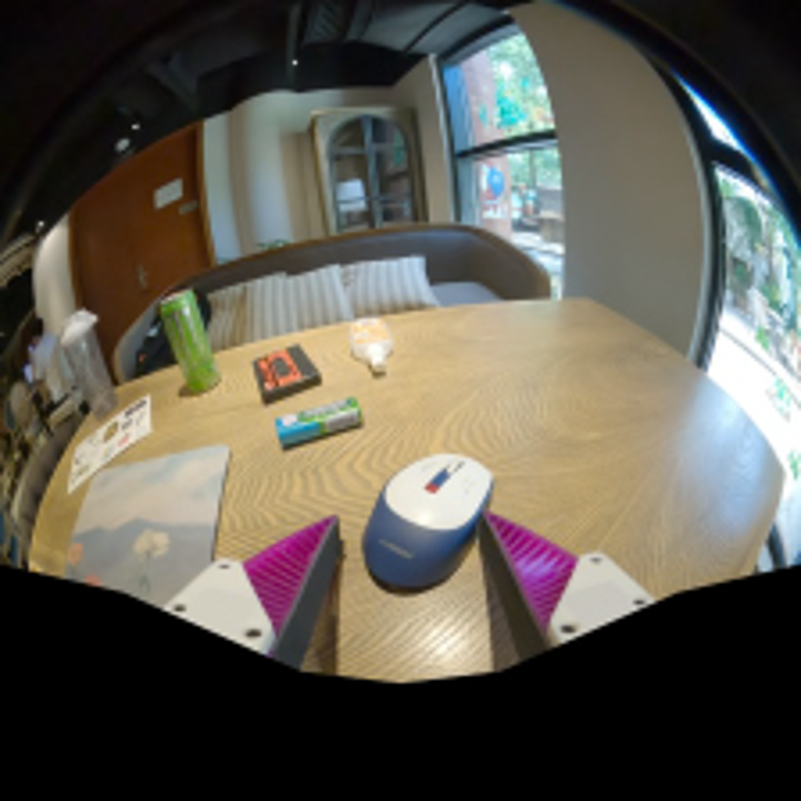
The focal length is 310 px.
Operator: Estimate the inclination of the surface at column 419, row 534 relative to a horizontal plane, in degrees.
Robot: 25
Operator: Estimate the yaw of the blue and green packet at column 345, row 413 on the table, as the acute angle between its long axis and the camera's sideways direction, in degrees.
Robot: 22
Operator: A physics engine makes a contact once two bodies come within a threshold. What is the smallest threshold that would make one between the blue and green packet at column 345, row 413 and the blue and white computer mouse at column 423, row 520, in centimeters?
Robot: 10.3
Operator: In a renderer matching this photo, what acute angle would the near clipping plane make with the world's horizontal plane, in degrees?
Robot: 55
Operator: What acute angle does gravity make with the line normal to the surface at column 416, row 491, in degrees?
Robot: 6
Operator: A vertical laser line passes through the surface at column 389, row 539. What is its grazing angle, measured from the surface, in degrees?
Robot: 52
